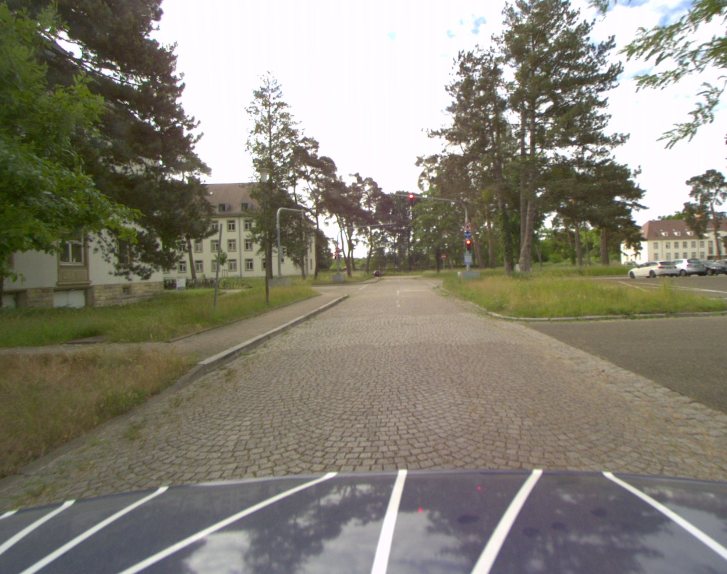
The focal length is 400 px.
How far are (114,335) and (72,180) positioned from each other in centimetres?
449

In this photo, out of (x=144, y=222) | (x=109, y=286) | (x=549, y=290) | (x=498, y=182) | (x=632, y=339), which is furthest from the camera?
(x=498, y=182)

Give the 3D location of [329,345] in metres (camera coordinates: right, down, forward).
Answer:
(-0.68, 1.27, 8.85)

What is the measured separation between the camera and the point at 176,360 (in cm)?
694

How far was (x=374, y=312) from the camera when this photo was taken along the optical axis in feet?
49.0

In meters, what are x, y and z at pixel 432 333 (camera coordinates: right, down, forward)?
(1.73, 1.12, 9.65)

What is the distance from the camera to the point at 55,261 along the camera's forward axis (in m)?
6.01

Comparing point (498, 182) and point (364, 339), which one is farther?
point (498, 182)

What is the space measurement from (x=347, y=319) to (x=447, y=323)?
3.82m

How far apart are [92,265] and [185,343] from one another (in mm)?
20005

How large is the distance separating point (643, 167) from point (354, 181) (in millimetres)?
54030

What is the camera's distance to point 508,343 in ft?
27.2

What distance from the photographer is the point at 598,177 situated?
27494 millimetres

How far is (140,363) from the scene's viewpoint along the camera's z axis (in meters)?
6.48

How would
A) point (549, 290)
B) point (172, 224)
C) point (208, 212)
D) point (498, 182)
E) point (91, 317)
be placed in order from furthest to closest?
point (208, 212)
point (498, 182)
point (172, 224)
point (549, 290)
point (91, 317)

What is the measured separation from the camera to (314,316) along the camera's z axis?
48.4 feet

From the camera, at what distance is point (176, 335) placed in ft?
32.3

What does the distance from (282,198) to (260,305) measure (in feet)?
108

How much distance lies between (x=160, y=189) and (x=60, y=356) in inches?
351

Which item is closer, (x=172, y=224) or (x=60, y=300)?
(x=172, y=224)

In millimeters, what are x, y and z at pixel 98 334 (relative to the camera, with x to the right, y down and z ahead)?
(-6000, 1073, 9912)

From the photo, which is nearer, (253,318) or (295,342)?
(295,342)

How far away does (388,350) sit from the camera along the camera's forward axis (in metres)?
7.93
